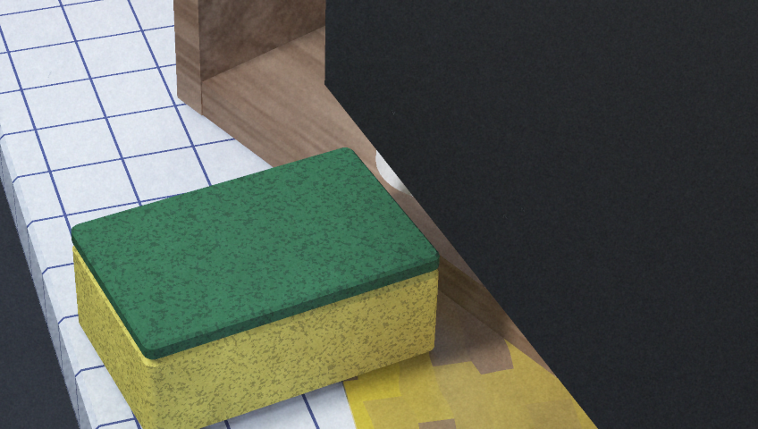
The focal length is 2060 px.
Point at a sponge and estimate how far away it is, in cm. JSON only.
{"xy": [254, 290], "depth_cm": 62.2}
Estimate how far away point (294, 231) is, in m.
0.645
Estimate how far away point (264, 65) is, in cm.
76.1
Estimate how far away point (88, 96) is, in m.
0.772
